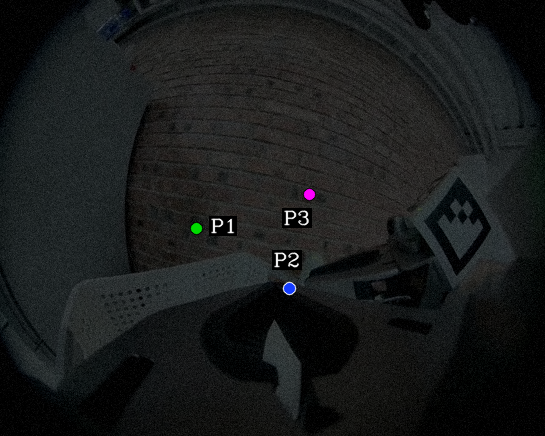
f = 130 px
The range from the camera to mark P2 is 77 millimetres.
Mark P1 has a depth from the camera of 447 millimetres.
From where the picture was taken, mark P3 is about 450 millimetres away.
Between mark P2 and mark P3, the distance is 417 millimetres.
